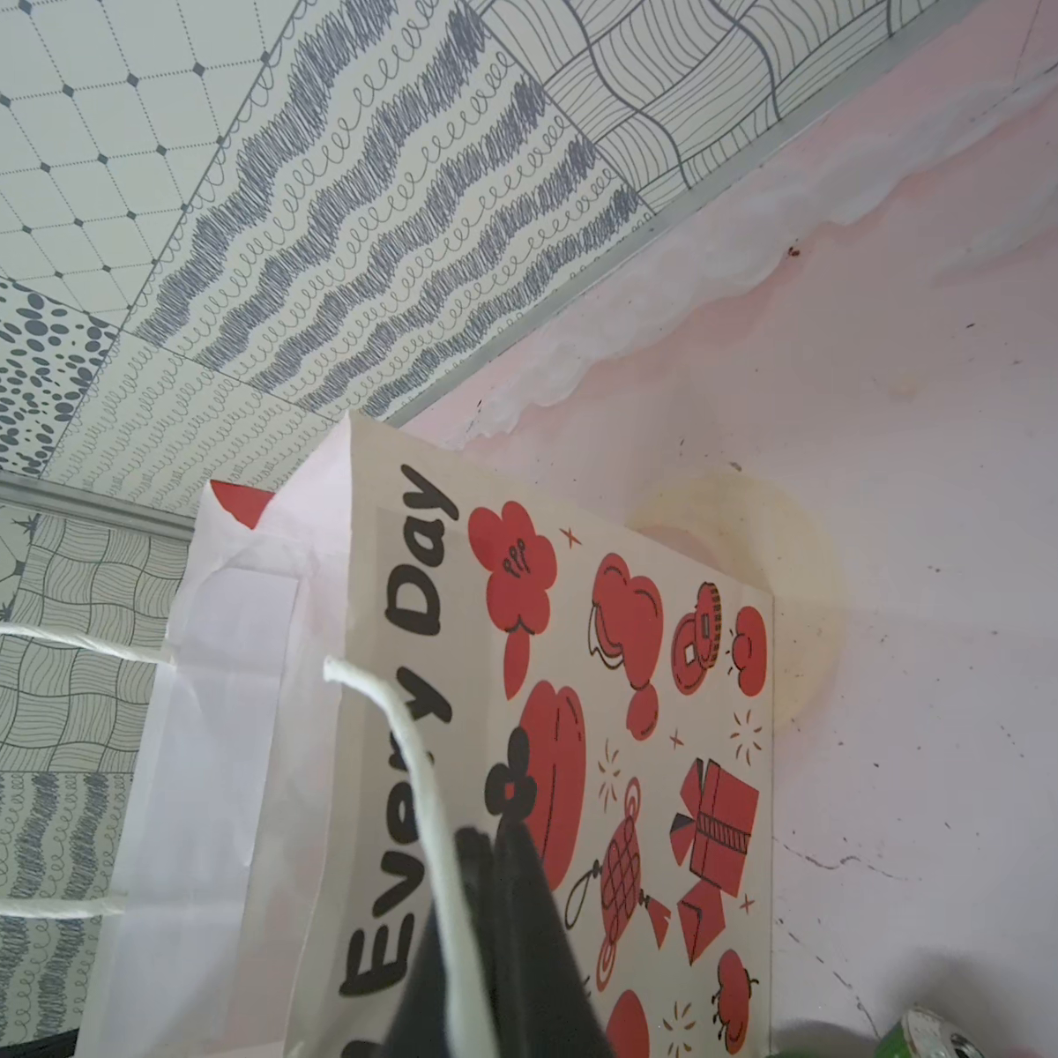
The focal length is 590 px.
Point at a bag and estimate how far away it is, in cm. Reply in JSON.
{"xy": [572, 655], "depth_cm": 19.8}
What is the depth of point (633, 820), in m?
0.214
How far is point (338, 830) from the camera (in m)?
0.123
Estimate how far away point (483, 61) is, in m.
0.369
